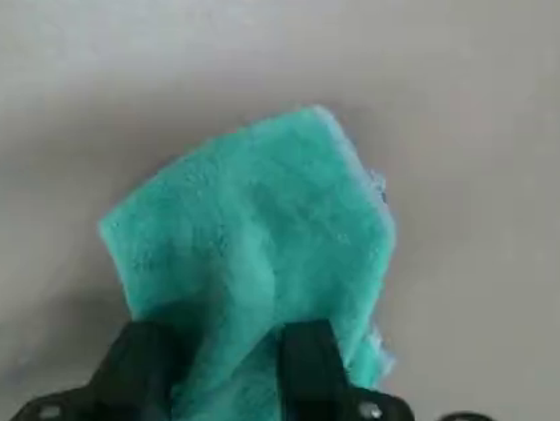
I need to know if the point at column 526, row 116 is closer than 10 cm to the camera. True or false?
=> false
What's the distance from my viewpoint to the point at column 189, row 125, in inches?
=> 7.0 in
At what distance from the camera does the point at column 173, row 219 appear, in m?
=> 0.157 m
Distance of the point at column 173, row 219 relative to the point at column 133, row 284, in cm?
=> 2.4 cm
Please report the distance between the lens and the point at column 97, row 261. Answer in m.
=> 0.183 m
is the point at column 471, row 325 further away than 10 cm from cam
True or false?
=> true
